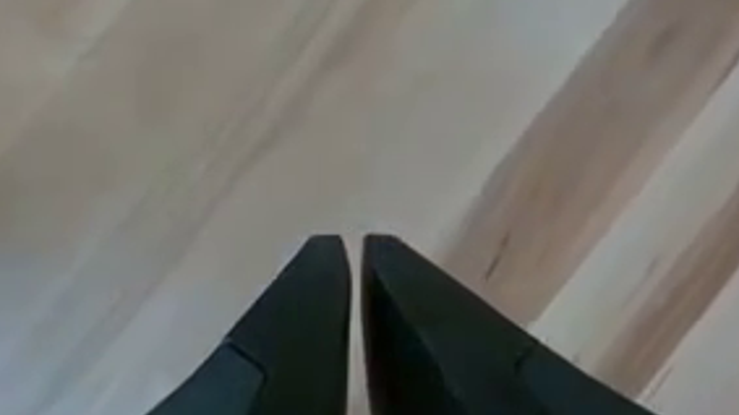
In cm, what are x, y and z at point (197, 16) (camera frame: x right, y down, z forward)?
(-6.0, -6.6, 28.3)

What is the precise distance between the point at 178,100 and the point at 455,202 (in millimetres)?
102

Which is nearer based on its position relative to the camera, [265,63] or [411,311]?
[411,311]

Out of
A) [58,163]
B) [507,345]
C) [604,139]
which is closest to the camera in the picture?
[507,345]

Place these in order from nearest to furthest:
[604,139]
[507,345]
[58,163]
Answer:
[507,345], [58,163], [604,139]

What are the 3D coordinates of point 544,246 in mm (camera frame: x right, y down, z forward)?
(60, 13, 303)

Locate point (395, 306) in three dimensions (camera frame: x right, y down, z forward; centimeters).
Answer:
(0.2, 1.0, 8.6)

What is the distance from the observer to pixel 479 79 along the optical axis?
297 mm

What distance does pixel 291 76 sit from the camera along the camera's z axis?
0.947 feet

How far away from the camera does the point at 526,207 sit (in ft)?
0.989

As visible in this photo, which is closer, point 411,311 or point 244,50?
point 411,311

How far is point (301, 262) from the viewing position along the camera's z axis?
0.096 meters

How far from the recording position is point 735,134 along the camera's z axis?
0.310 metres

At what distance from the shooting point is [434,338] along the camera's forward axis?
79 mm

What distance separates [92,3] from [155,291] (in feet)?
0.331

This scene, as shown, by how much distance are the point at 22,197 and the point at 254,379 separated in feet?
0.782

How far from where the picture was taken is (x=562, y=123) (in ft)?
0.990

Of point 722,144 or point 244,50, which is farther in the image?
point 722,144

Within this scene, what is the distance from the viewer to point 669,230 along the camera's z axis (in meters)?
0.308

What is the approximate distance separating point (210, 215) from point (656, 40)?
16.8 centimetres

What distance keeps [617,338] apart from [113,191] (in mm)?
181

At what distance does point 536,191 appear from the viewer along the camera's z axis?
0.302m

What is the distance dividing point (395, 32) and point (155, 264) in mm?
115
